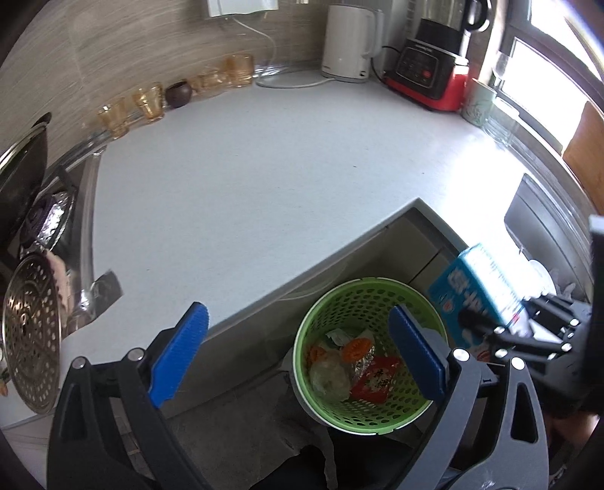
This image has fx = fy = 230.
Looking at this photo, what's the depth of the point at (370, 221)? 0.256 metres
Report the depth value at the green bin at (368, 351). 0.493 metres
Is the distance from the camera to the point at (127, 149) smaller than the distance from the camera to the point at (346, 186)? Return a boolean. False
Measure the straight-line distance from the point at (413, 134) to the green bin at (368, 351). 0.487 metres
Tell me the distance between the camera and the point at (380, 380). 0.458 metres
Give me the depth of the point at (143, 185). 0.292 metres
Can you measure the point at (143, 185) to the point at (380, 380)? 0.621 metres
